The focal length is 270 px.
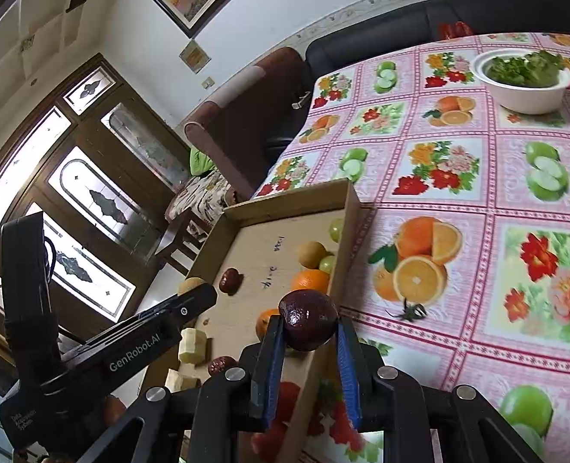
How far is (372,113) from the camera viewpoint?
39.9cm

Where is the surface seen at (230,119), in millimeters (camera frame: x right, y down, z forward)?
(-296, -592, 1303)

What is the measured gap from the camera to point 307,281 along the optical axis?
209mm

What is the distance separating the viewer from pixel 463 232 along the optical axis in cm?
18.6

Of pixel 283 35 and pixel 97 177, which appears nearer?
pixel 283 35

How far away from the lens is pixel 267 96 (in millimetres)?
1443

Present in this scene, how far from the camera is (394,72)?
0.395m

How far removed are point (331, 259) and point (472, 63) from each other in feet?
1.082

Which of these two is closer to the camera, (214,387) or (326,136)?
(214,387)

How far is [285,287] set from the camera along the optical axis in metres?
0.262

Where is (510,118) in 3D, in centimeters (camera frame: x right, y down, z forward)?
(26.9, -15.0, 21.5)

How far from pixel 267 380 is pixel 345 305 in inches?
6.13

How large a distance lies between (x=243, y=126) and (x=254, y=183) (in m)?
0.327

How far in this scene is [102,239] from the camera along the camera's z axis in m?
2.438

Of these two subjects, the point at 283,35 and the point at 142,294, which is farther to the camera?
the point at 142,294

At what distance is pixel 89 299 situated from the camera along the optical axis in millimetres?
2287

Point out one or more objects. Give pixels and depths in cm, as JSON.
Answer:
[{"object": "dark purple fruit", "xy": [309, 319], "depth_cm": 10.9}, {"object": "flowery pink tablecloth", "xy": [495, 226], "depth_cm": 16.8}]

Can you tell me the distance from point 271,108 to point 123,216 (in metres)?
2.169
